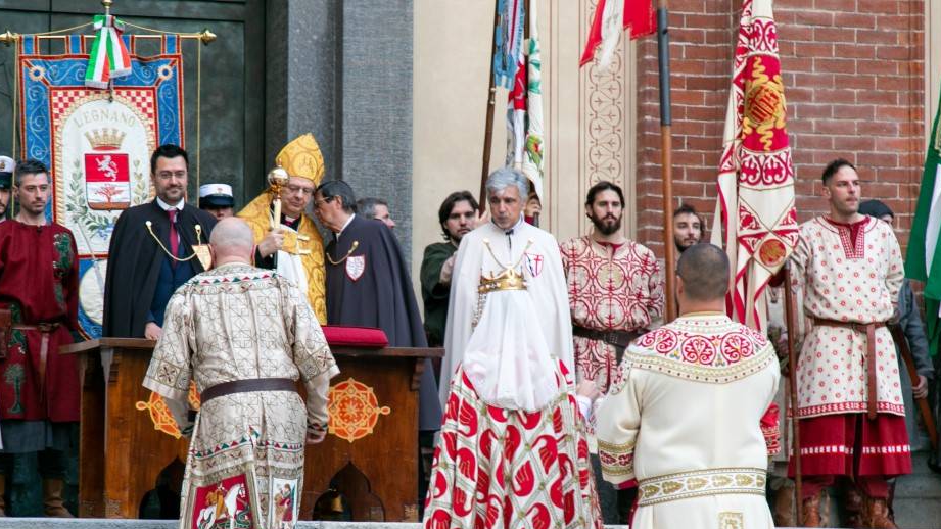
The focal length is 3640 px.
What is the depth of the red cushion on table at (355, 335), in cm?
1698.4
